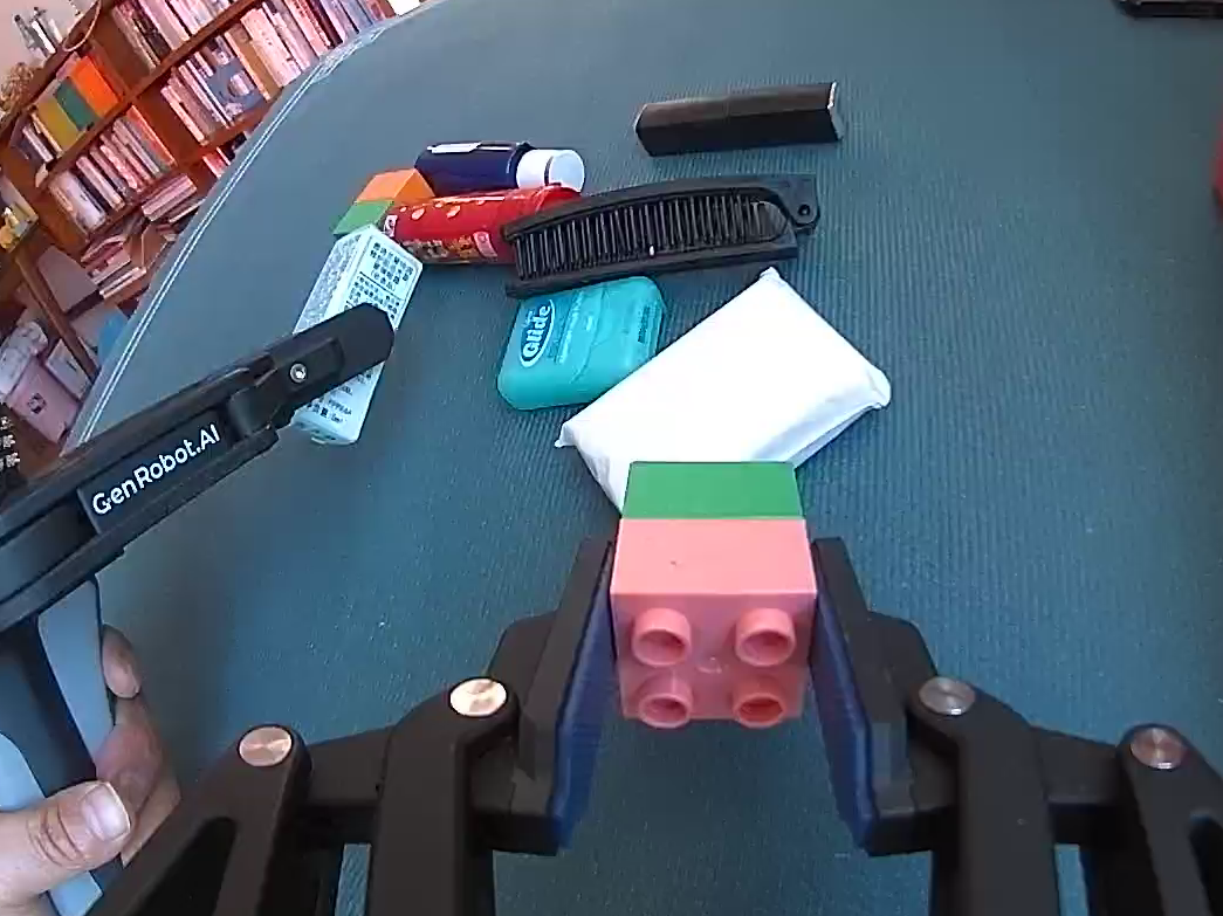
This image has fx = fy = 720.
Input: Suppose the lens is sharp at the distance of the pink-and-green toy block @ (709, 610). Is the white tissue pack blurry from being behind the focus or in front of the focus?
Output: Behind the focus.
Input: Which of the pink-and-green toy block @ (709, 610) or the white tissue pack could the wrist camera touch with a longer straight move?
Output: The white tissue pack.
